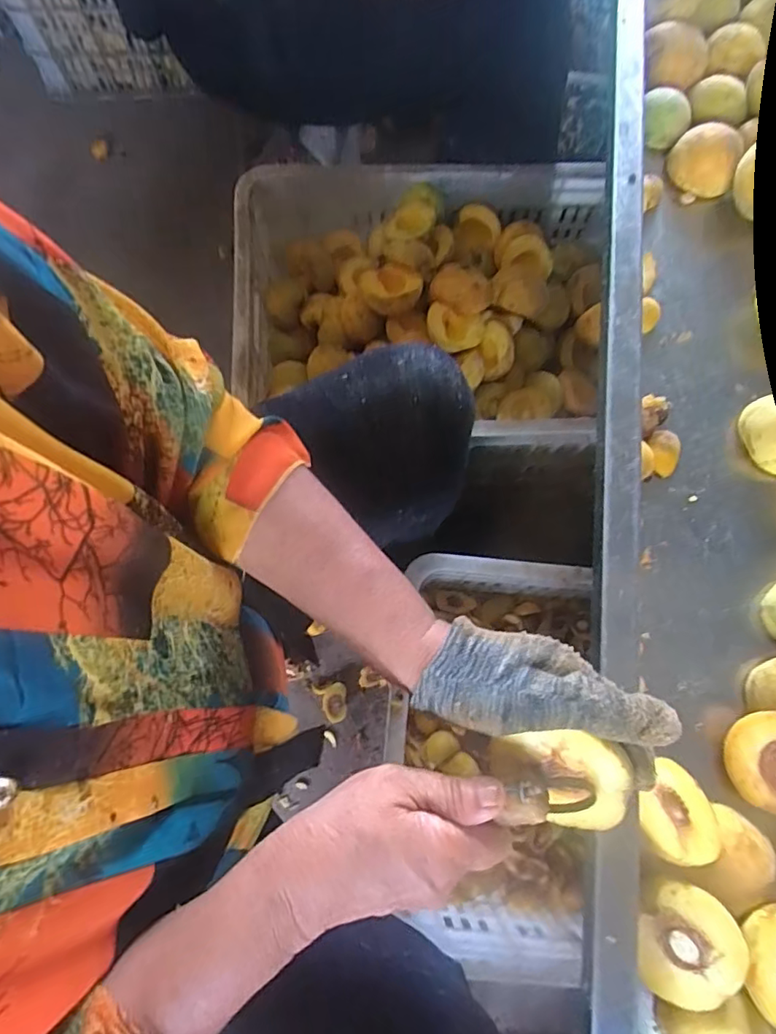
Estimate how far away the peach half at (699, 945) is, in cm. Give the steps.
Endpoints: (689, 883), (689, 1012)
Real span ≈ 8.1 cm
Span in the image = 1012 - 883 = 129 px
Focal length ≈ 550 px
Distance = focal length * real span / span in the image = 550 * 8.1 / 129 = 34.5 cm
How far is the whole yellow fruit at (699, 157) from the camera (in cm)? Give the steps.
Endpoints: (665, 159), (740, 159)
Real span ≈ 7.1 cm
Span in the image = 740 - 665 = 75 px
Distance = focal length * real span / span in the image = 550 * 7.1 / 75 = 52.1 cm
